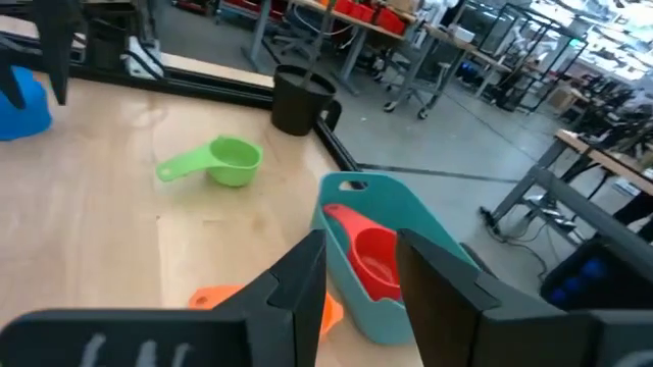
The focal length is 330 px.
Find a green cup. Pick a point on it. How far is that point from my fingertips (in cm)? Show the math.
Where the fingertips would meet: pixel (359, 242), depth: about 10.9 cm
Green cup: pixel (225, 163), depth: about 44.6 cm
Forward = object depth - fingertip depth = 44.6 - 10.9 = 33.7 cm
Right of the fingertips: about -14.8 cm
Down from the fingertips: about -4.9 cm
Distance = sqrt(forward^2 + right^2 + down^2) = sqrt(33.7^2 + (-14.8)^2 + (-4.9)^2) = 37.1 cm
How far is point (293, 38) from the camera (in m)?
3.899
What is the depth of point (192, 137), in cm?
49.5
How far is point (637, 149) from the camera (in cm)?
219.3
